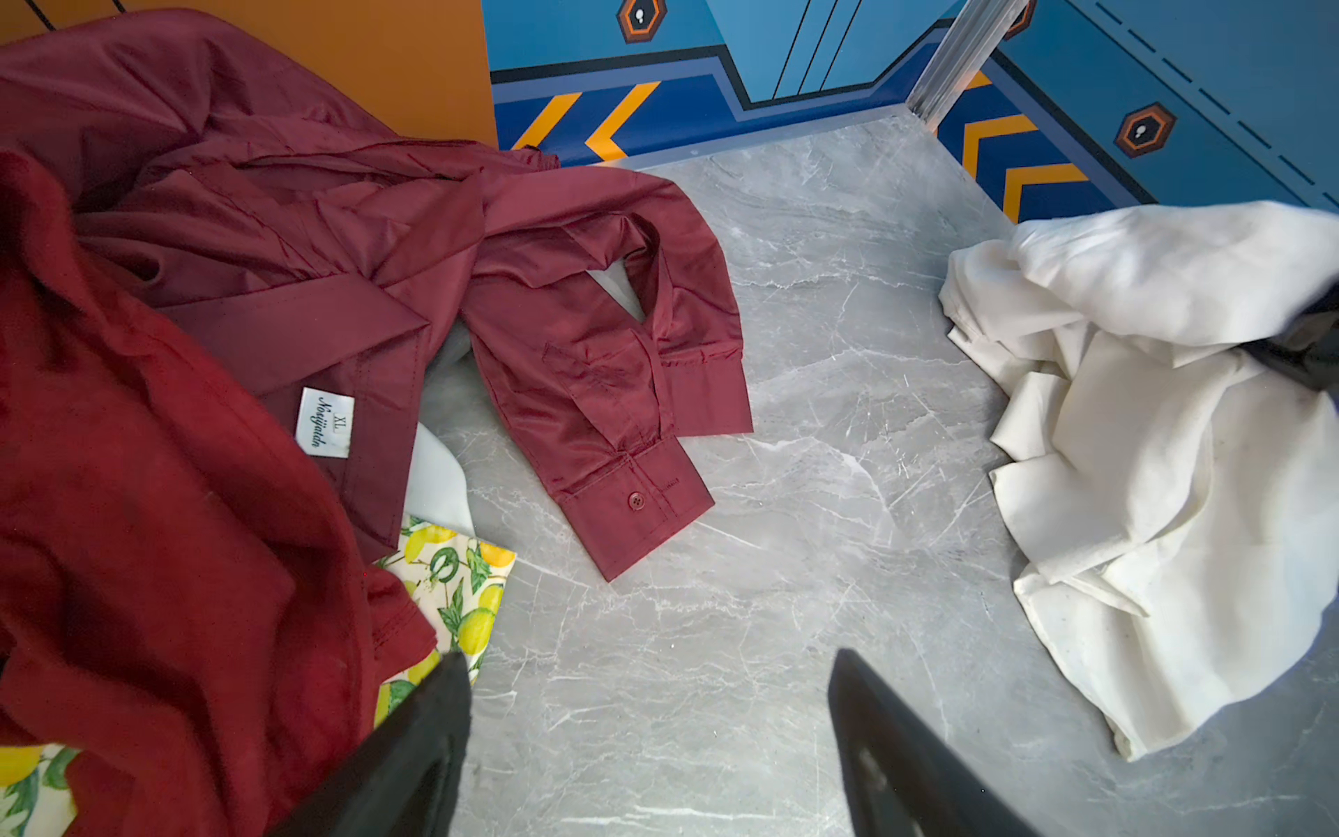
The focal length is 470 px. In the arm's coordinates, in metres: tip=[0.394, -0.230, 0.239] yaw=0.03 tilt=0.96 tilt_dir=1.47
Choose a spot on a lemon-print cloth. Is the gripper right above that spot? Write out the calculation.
Lemon-print cloth: at (453, 570)
Going straight down, the gripper lands at: (587, 675)
Error right in the picture ~ -0.084 m
Error up in the picture ~ 0.054 m
Picture right, in the arm's axes = (cos(yaw), sin(yaw)) = (cos(0.03), sin(0.03)) = (1.000, 0.030)
Picture up, in the arm's axes = (-sin(yaw), cos(yaw)) = (-0.030, 1.000)
Move = error right * picture right + error up * picture up = -0.084 * (1.000, 0.030) + 0.054 * (-0.030, 1.000) = (-0.086, 0.051) m
Target = tip + move = (0.394, -0.230) + (-0.086, 0.051) = (0.308, -0.179) m
Distance to move = sqrt((-0.086)**2 + 0.051**2) = 0.100 m
Lined up (within 0.02 m)? 0.100 >= 0.02, so no
